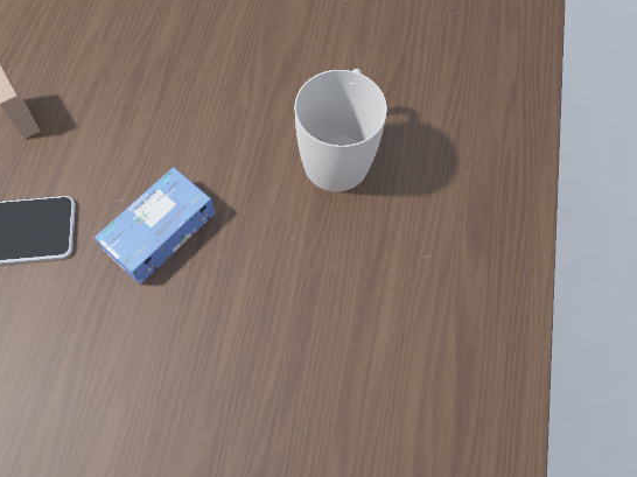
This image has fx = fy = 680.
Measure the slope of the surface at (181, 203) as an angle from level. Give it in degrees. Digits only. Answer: 0
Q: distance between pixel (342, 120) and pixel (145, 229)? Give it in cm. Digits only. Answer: 24.6
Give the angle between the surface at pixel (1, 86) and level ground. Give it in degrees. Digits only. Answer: 0
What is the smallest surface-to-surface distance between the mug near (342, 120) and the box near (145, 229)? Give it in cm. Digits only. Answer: 10.5
